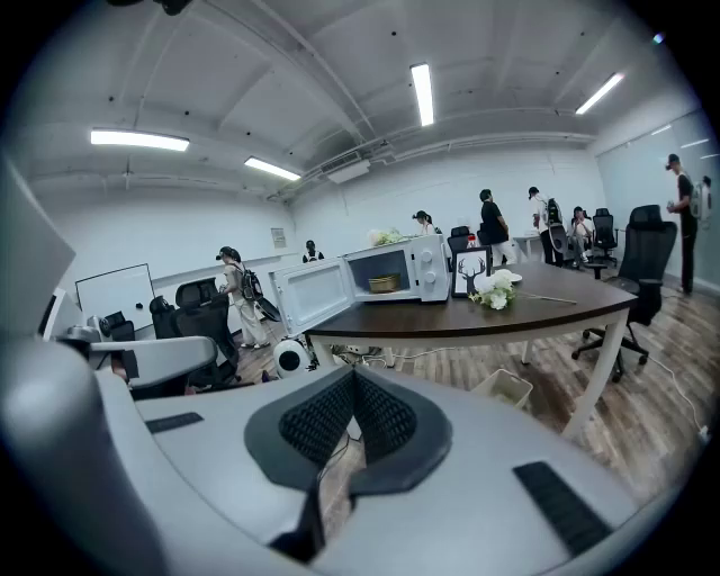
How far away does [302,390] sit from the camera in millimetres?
76

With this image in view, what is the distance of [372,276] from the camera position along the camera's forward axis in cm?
103.9

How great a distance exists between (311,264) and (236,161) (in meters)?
3.74

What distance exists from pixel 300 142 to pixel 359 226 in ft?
7.68

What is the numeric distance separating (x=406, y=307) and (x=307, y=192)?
5070 mm

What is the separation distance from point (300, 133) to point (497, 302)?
3907 mm

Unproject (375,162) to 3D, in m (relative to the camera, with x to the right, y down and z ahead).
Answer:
(0.350, -2.739, 3.340)

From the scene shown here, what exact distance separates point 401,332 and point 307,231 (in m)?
4.98

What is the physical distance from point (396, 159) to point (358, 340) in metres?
3.91

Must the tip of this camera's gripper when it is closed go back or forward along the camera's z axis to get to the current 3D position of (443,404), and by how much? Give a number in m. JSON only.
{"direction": "back", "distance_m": 0.045}

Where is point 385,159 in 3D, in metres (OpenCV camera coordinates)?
(0.561, -2.736, 3.207)

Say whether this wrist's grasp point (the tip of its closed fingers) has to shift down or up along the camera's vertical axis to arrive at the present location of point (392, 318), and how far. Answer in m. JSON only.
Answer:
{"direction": "down", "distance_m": 0.070}

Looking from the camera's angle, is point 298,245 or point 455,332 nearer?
point 455,332

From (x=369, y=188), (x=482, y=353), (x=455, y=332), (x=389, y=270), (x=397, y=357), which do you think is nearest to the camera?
(x=455, y=332)

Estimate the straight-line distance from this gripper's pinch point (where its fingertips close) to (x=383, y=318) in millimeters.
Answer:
517

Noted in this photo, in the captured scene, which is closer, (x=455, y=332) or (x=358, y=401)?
(x=358, y=401)

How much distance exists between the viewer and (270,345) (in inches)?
93.95

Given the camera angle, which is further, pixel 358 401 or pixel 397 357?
pixel 397 357

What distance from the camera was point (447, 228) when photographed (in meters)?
3.36

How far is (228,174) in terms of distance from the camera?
271.2 cm

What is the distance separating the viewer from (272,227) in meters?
4.19

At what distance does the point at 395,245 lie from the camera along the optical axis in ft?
2.20

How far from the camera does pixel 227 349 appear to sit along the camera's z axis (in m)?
1.22

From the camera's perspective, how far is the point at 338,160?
319.0cm

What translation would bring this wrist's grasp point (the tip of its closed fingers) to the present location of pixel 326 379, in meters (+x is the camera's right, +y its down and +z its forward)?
(-0.012, 0.002, -0.016)

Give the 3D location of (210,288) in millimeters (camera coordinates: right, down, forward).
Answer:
(-1082, 32, 1005)

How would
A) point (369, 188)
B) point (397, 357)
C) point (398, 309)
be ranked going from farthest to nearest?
point (369, 188) > point (397, 357) > point (398, 309)
